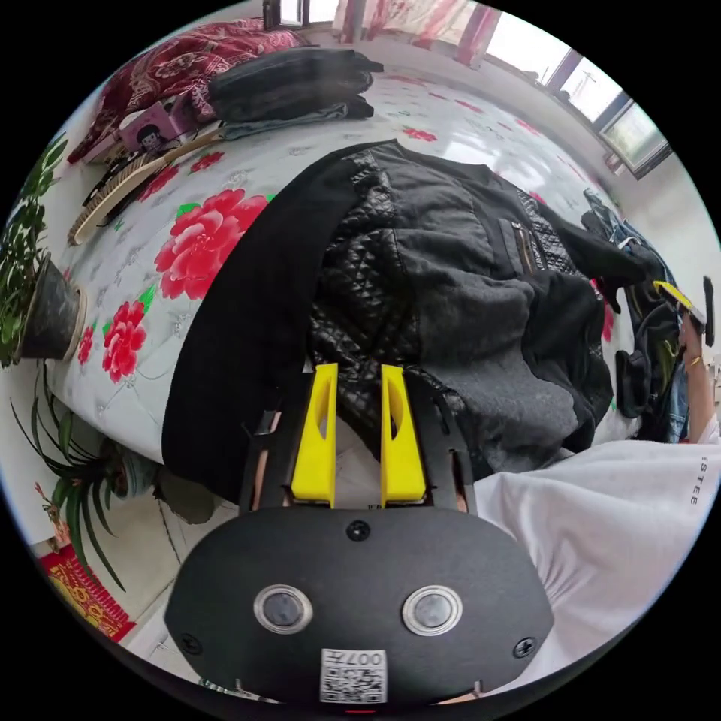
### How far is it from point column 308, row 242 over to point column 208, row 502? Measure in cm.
94.8 cm

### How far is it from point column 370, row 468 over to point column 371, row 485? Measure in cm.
2.2 cm

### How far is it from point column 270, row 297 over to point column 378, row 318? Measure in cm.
11.9 cm

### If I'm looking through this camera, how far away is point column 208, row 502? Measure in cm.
59.1 cm

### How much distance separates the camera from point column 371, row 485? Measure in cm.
21.5 cm

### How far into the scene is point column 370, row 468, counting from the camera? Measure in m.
0.216 m

